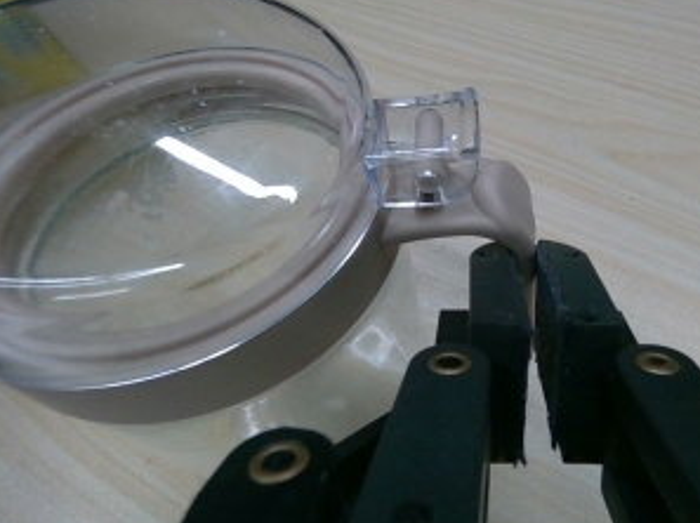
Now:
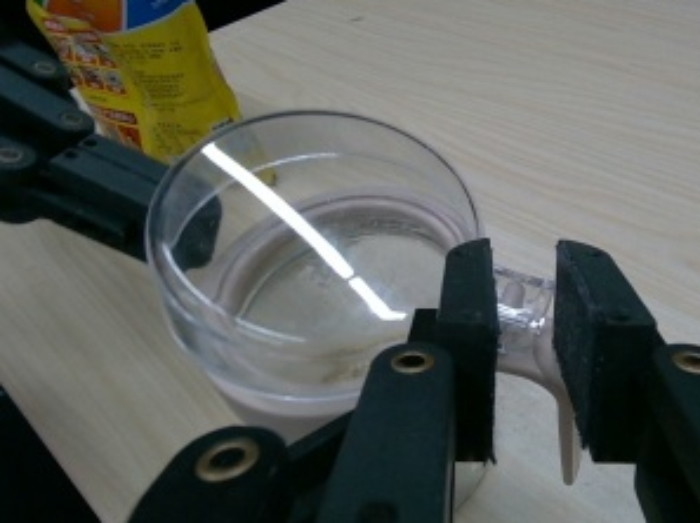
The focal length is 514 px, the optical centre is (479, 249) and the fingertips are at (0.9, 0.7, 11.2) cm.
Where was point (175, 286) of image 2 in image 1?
out of view
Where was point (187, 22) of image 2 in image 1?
out of view
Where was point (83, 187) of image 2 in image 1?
out of view
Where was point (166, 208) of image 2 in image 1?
out of view
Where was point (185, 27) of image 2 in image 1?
out of view
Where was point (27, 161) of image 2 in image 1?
out of view
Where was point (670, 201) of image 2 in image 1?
[588, 86]
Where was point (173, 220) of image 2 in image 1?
out of view
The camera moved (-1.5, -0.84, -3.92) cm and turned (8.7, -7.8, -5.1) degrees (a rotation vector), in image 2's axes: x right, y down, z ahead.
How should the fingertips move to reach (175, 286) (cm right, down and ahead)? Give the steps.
In image 1: out of view, so can't triangulate
Estimated depth ~ 11.8 cm
Right of the camera = (x - centre x) * depth / focal length = (175 - 479) * 11.8 / 514 = -7.0 cm
Down from the camera = (y - centre y) * depth / focal length = (286 - 249) * 11.8 / 514 = 0.8 cm
From the fingertips = (right, down, depth) - fingertips = (-7.0, 0.8, 11.8) - (0.9, 0.7, 11.2) = (-7.9, 0.1, 0.6) cm
If I closed now, would that point be between the fingertips? no
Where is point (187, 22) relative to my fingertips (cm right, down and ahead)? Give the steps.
In image 1: out of view, so can't triangulate
Estimated depth ~ 25.3 cm
Right of the camera ~ -14.6 cm
Down from the camera ~ -11.3 cm
From the fingertips = (right, down, depth) - fingertips = (-14.6, -11.3, 25.3) - (0.9, 0.7, 11.2) = (-15.5, -12.0, 14.1) cm
If I closed now, would that point be between the fingertips? no
